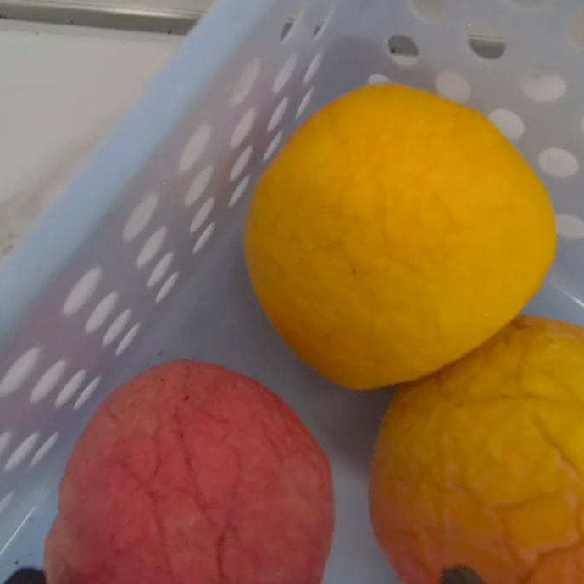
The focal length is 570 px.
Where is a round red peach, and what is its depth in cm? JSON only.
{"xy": [186, 532], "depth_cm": 9.1}
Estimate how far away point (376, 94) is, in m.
0.11
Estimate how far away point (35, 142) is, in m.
0.17
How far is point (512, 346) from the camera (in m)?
0.11
